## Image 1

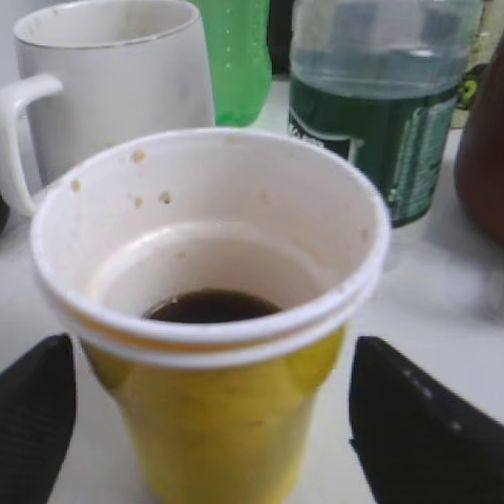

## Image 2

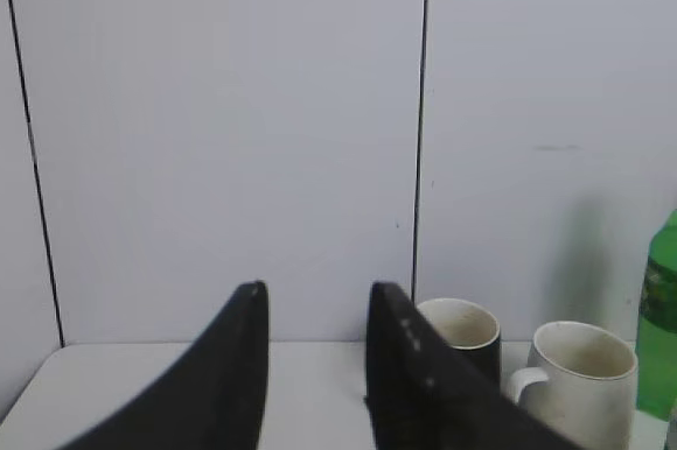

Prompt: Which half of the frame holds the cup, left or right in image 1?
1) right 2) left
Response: 2) left

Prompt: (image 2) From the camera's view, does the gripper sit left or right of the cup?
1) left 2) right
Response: 1) left

